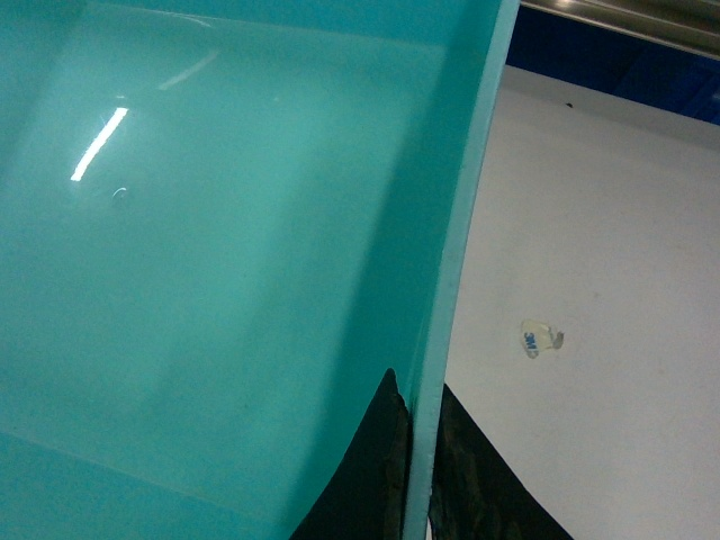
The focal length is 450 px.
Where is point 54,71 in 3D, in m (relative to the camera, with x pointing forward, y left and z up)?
(0.221, 0.155, 0.103)

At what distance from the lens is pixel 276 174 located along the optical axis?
199 mm

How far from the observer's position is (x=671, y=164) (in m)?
0.38

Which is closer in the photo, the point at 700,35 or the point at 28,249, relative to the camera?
the point at 28,249

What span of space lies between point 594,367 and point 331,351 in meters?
0.21

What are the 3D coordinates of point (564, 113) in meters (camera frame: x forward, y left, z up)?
(0.396, -0.173, 0.147)

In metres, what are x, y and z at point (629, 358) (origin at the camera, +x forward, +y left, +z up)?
(0.303, -0.176, -0.053)

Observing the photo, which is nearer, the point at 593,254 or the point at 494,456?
the point at 494,456

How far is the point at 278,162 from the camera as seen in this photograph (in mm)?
201

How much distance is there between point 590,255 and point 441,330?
29.2cm

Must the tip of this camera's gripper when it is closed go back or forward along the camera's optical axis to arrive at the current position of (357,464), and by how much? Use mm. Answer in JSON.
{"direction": "back", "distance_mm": 31}

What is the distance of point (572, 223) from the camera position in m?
0.35

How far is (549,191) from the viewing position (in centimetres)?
35.8

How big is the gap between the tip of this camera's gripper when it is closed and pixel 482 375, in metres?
0.20

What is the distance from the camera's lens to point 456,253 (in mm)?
88

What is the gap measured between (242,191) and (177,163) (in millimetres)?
35

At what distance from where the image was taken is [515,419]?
0.918 ft

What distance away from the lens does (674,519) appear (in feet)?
0.86

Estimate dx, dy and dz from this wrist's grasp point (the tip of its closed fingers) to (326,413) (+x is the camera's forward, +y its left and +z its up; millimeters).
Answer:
(71, 25, -28)

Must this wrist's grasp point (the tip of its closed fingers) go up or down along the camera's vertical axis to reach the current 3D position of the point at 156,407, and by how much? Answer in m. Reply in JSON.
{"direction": "down", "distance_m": 0.028}

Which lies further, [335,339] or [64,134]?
[64,134]

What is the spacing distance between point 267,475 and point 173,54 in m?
0.20

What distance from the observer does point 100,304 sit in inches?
7.56

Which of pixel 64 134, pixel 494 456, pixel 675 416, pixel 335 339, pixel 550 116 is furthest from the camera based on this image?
pixel 550 116

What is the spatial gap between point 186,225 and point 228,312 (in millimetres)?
44

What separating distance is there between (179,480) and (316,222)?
0.375 feet

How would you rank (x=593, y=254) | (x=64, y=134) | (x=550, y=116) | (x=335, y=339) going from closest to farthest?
(x=335, y=339) → (x=64, y=134) → (x=593, y=254) → (x=550, y=116)
